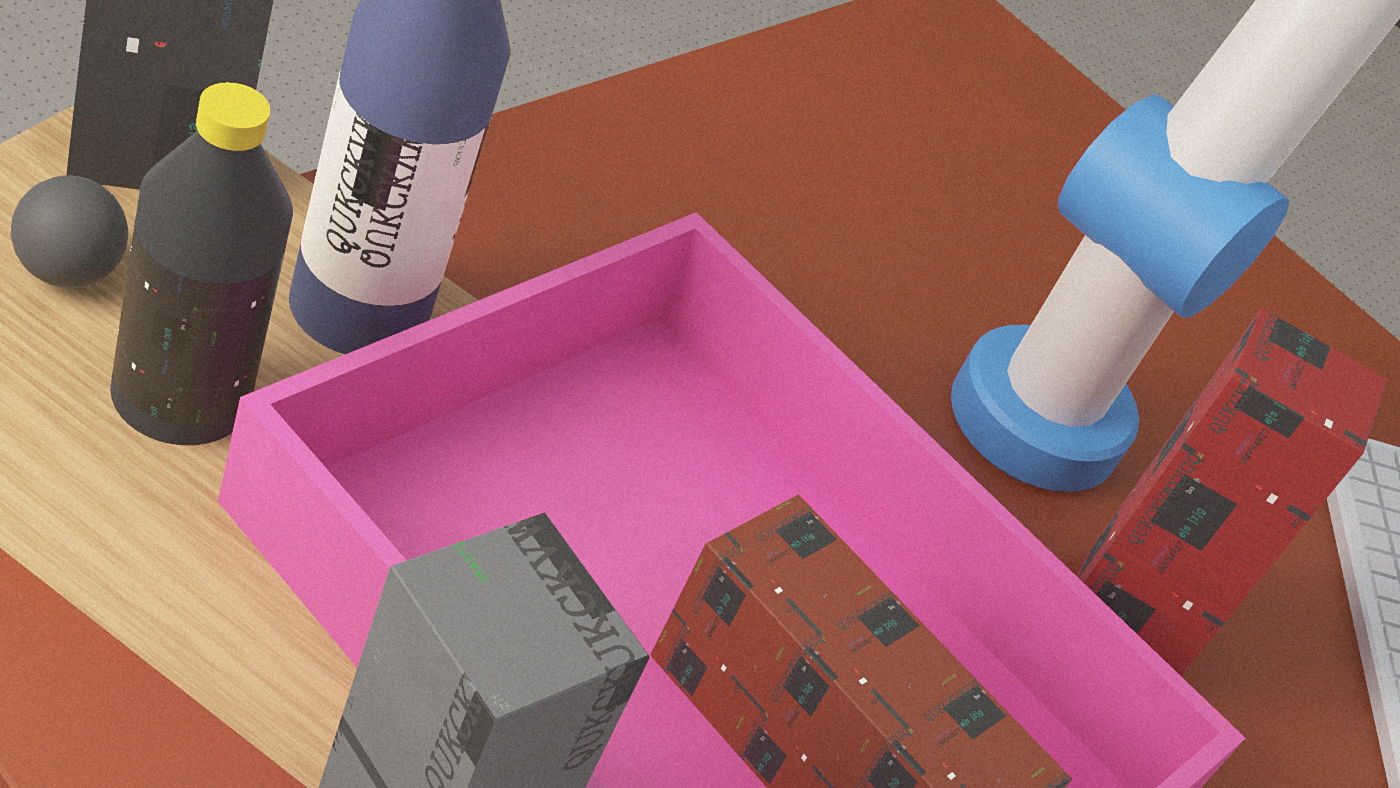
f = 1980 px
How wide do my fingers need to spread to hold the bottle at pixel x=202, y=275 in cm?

roughly 6.7 cm

